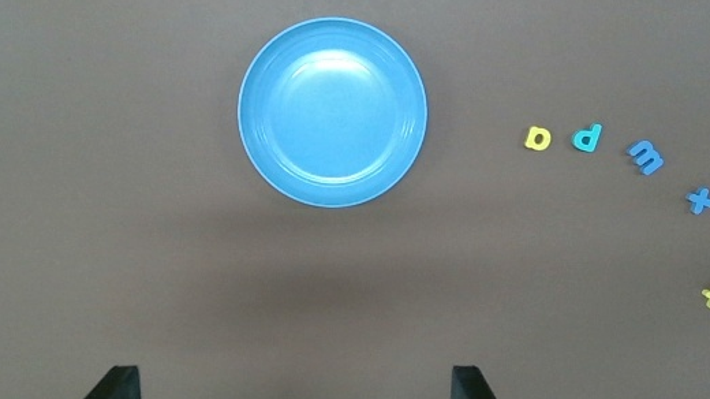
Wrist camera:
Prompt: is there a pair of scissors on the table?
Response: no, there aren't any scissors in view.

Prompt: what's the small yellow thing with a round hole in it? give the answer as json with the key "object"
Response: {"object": "toy letter"}

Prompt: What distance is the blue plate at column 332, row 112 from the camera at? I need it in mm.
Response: 567

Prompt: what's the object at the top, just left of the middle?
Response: a blue plate

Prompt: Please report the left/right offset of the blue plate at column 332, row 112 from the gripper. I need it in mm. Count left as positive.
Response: -12

